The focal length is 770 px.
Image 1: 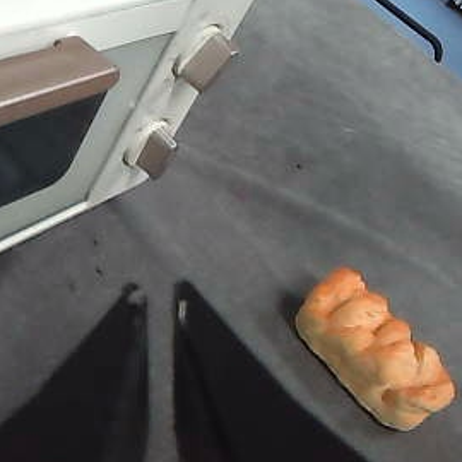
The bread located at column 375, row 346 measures 0.06 m across.
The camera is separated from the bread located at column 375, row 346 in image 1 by 0.48 m.
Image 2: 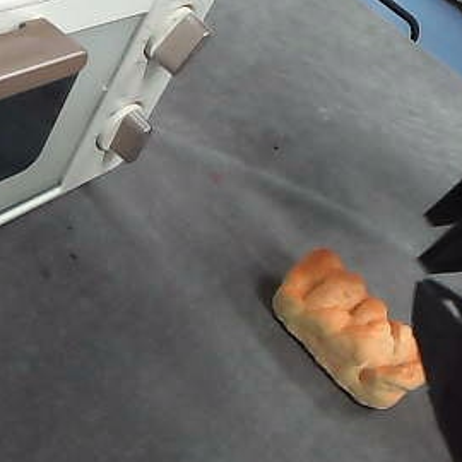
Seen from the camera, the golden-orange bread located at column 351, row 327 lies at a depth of 0.47 m.
